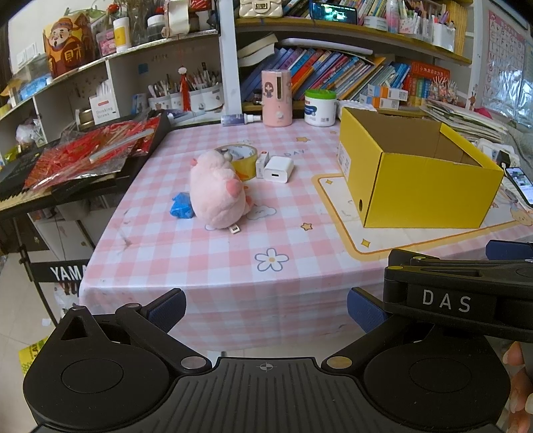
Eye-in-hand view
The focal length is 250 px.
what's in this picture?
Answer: A black gripper faces a table holding a pink plush toy, a yellow box and a few smaller items, with shelves of books and art supplies behind.
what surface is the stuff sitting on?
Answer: A table with a pink and white checked cover with flower designs.
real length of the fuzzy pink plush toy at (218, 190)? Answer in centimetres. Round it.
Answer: 11
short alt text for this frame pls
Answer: Black gripper over a cluttered craft table
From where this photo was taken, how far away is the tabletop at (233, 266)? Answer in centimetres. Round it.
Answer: 29
